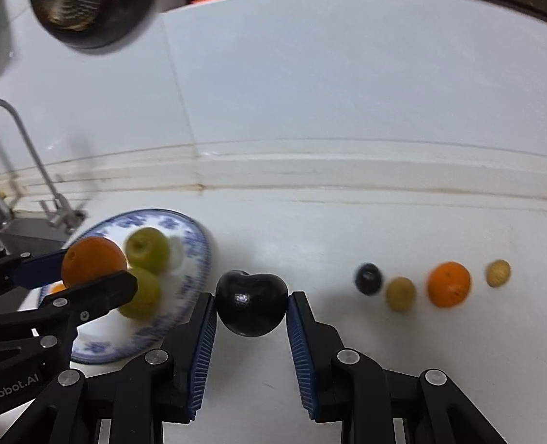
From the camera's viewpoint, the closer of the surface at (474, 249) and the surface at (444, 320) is the surface at (444, 320).
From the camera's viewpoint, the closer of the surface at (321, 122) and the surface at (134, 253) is the surface at (134, 253).
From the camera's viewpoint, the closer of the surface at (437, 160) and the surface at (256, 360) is the surface at (256, 360).
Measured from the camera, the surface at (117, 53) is 31.0 centimeters away.
